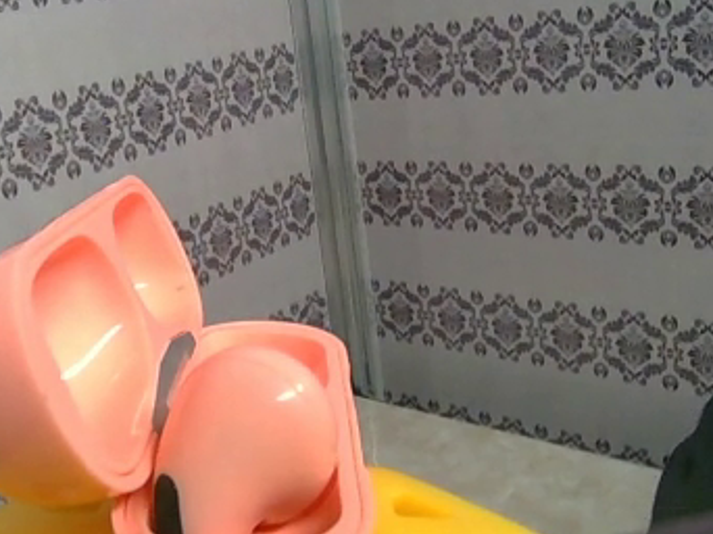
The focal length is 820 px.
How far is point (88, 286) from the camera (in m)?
0.079
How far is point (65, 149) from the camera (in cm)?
64.8
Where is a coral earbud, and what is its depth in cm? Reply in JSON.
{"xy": [244, 457], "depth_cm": 6.6}
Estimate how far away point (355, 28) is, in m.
0.819
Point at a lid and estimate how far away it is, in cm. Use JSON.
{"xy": [23, 426], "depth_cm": 5.8}
